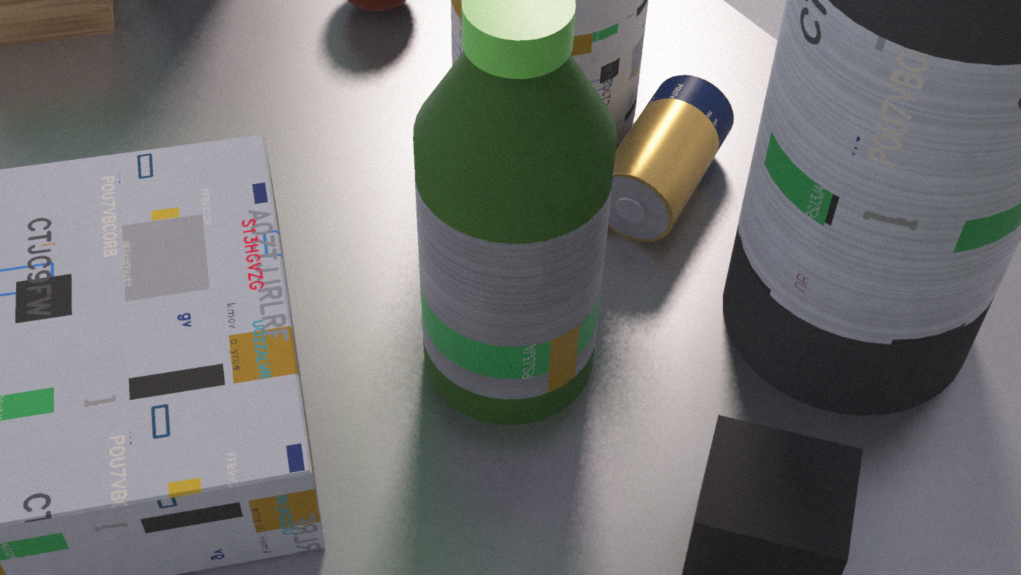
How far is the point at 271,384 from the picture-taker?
1.341 feet

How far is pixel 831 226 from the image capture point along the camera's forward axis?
0.400 m

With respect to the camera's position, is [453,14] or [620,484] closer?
[620,484]

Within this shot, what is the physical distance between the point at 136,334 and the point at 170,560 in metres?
0.070

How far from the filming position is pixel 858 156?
37.7 centimetres

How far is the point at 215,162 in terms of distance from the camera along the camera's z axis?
0.468 m

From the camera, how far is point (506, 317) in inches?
16.14

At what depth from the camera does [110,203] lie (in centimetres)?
45.5

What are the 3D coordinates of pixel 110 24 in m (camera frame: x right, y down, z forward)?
(-0.170, -0.112, 0.577)

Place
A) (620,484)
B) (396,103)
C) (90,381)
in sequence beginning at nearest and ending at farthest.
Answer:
1. (90,381)
2. (620,484)
3. (396,103)

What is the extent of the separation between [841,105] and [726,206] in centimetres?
15.2

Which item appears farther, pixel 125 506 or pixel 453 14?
pixel 453 14

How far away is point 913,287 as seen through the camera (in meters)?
0.407

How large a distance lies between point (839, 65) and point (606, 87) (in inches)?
5.93

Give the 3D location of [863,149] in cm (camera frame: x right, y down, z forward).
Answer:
(9.7, -3.8, 37.4)

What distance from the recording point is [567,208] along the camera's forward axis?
1.243 ft

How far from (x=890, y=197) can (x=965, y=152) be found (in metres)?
0.025
